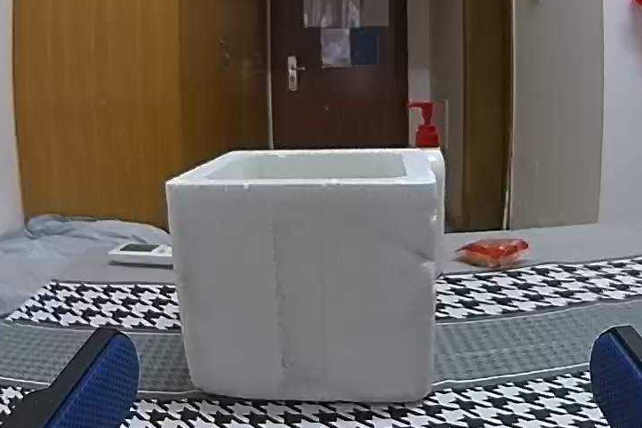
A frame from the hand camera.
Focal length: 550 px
<question>the light foam box how wide
Options: 40 millimetres | 367 millimetres | 84 millimetres | 176 millimetres</question>
<answer>176 millimetres</answer>
